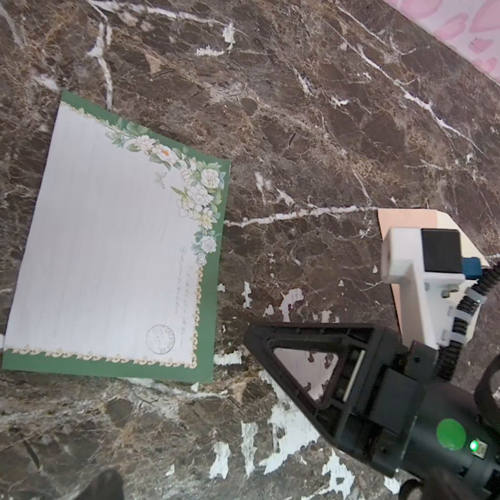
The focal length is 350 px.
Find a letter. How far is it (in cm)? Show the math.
Pixel: (107, 257)
Edges: (106, 376), (128, 122)
Size in pixels = sqrt((128 - 106)^2 + (376 - 122)^2) = 255 px
Actual size ≈ 16.8 cm
Depth = focal length * actual size / size in pixels = 350 * 16.8 / 255 = 23.1 cm
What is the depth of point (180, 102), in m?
0.286
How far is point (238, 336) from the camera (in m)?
0.278
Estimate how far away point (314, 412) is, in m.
0.200
